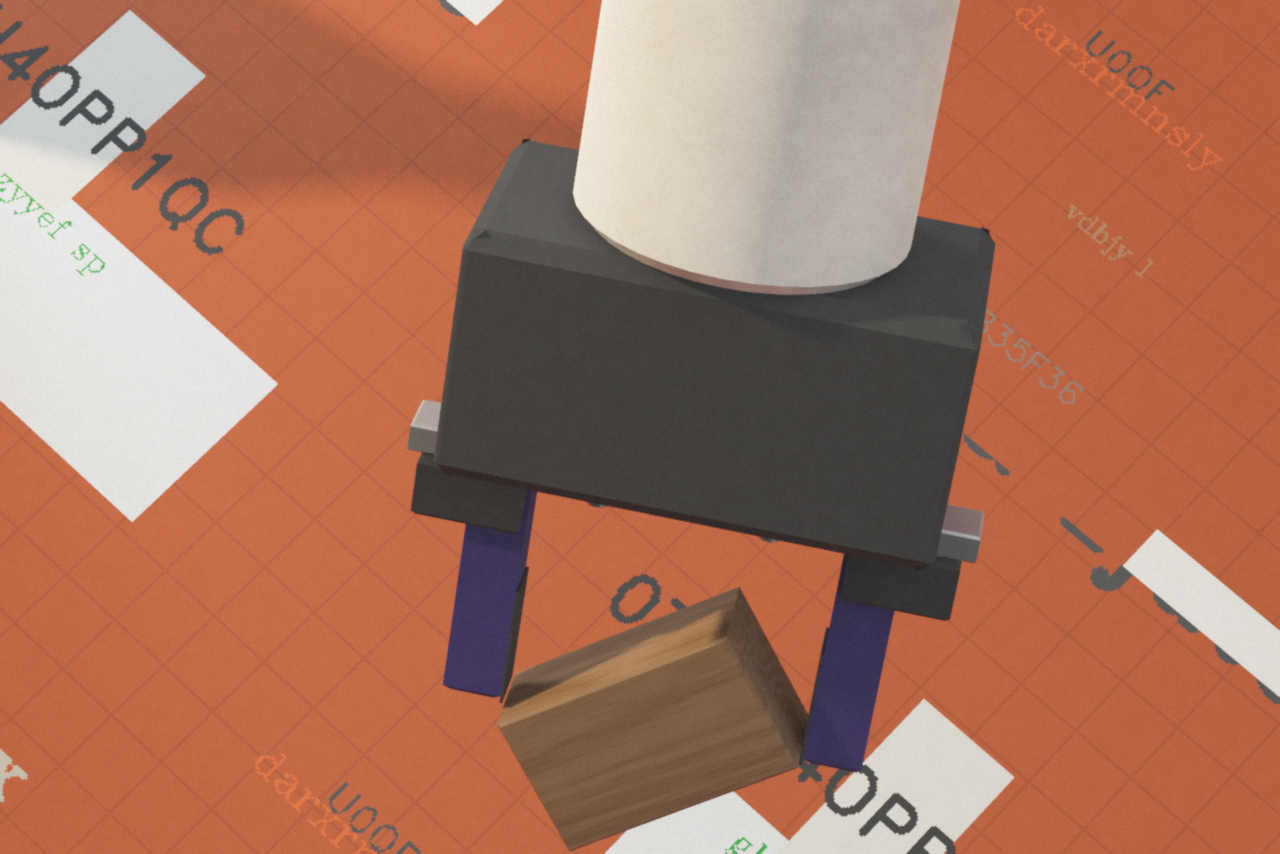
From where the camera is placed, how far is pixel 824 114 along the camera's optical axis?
0.620m

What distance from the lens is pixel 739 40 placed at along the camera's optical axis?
2.015 feet

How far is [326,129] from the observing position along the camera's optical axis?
99.9 cm

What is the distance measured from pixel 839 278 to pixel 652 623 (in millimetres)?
107

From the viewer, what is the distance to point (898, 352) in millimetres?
640

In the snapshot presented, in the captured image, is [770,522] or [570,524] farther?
[570,524]

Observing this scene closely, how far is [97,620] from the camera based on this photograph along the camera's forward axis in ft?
3.094

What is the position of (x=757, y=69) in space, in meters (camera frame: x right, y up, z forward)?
(0.021, 0.064, 0.616)

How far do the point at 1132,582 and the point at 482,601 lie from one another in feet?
0.967

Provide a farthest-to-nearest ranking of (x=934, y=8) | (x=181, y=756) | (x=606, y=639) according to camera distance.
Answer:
(x=181, y=756) > (x=606, y=639) > (x=934, y=8)

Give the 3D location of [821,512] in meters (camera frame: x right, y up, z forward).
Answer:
(0.034, -0.016, 0.656)

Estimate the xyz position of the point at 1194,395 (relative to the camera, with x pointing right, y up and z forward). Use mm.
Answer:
(154, 9, 963)

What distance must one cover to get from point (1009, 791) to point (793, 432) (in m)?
0.296

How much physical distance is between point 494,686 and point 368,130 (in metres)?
0.326

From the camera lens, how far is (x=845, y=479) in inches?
25.68

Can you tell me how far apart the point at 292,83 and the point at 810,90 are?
0.411 metres

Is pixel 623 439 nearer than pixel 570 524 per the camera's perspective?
Yes

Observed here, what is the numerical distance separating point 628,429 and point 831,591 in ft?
0.975

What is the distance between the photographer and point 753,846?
916 millimetres

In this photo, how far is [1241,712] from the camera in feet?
3.046

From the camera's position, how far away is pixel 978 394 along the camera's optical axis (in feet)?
3.165

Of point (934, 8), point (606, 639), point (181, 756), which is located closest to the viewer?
point (934, 8)

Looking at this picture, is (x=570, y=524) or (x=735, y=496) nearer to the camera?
(x=735, y=496)
